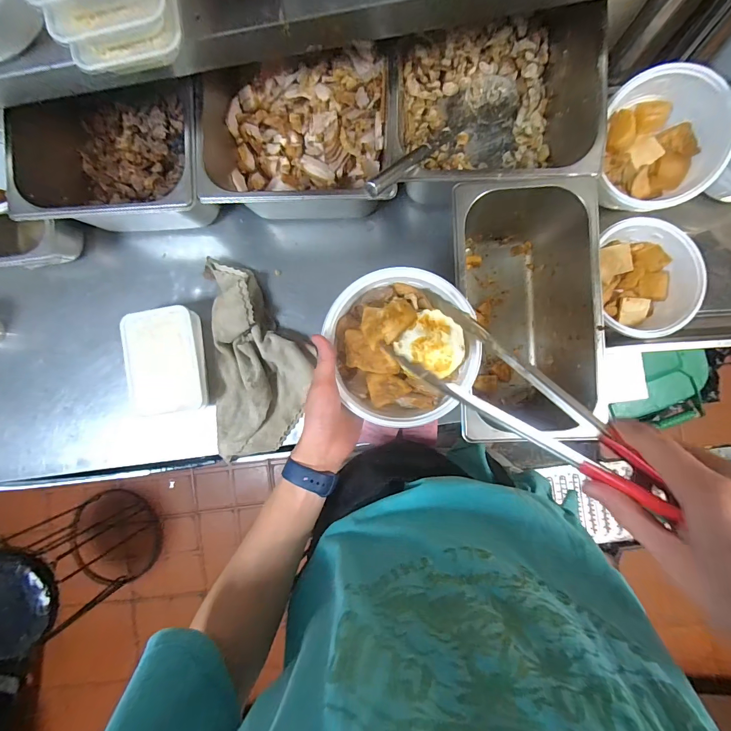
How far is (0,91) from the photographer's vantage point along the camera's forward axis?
0.559m

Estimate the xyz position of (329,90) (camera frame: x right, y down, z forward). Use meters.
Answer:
(-0.052, -0.401, 0.552)

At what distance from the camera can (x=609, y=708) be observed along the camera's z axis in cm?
20.4

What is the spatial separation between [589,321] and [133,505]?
1529 millimetres

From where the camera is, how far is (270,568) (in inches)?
14.66

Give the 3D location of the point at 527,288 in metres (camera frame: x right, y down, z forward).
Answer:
(0.258, -0.122, 0.600)

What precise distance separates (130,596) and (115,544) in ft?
0.675

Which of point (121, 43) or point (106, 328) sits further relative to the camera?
point (106, 328)

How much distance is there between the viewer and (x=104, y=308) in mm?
672

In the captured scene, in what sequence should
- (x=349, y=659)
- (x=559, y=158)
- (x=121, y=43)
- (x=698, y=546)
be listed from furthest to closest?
1. (x=559, y=158)
2. (x=121, y=43)
3. (x=349, y=659)
4. (x=698, y=546)

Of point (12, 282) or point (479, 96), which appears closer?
point (479, 96)

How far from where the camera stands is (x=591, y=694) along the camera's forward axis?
0.211 metres

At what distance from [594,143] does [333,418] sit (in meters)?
0.466

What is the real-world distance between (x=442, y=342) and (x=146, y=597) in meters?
1.569

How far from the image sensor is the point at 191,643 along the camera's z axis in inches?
12.38

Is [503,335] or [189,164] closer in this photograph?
[189,164]

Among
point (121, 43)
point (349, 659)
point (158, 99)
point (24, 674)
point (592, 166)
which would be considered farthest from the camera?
point (24, 674)

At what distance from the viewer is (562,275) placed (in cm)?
52.0

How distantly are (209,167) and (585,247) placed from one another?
1.670ft

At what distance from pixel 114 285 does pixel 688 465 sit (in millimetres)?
807

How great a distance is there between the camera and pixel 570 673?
223 millimetres

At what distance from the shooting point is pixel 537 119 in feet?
1.919

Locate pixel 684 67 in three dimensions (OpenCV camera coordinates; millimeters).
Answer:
(402, -375, 476)
